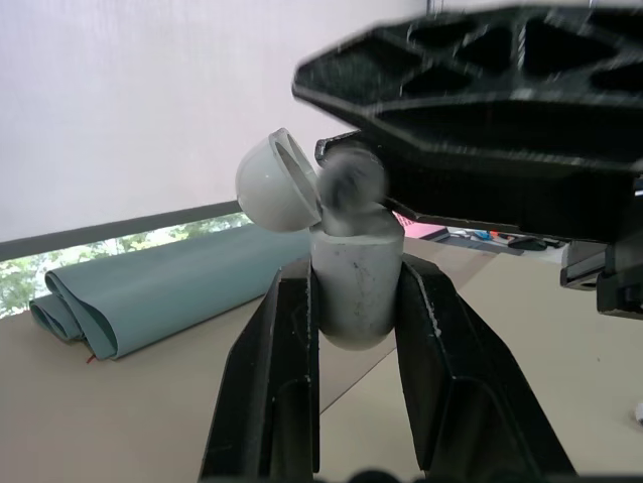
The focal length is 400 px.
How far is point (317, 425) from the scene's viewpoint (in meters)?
0.064

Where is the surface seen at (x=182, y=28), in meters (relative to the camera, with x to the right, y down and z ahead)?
(-0.256, -0.393, 0.724)

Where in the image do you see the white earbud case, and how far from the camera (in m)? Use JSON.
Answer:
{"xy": [351, 298], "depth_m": 0.080}

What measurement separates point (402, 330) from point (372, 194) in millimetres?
28

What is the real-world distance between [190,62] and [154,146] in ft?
0.584

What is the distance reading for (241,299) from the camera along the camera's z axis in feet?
1.483

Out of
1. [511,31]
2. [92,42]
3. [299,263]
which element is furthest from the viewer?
[92,42]

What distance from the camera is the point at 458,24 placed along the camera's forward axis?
6.5 centimetres

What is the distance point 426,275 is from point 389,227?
1.2 centimetres

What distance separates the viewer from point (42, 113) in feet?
1.954

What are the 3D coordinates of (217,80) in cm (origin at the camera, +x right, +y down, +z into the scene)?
(-21.0, -32.5, 79.2)

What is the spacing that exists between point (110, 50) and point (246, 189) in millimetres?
727

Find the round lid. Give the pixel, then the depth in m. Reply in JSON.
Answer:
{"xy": [272, 183], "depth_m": 0.074}

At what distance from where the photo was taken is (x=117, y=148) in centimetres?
68.1

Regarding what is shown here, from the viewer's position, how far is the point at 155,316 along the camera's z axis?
377 mm

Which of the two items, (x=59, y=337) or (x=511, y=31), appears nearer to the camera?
(x=511, y=31)

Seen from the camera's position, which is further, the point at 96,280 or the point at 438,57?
the point at 96,280

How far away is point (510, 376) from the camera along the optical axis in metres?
0.061

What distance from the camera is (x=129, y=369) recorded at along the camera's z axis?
1.110ft
